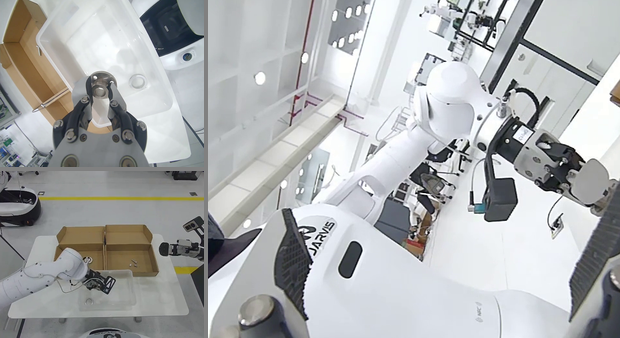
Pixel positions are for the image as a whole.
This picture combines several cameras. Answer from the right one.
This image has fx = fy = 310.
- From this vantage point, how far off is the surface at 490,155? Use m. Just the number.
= 0.403
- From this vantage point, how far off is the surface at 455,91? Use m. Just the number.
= 0.423
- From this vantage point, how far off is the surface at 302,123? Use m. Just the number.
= 7.073
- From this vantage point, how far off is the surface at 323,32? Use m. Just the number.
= 7.005
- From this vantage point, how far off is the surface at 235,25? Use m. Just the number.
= 5.408
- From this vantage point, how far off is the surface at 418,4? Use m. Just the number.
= 6.497
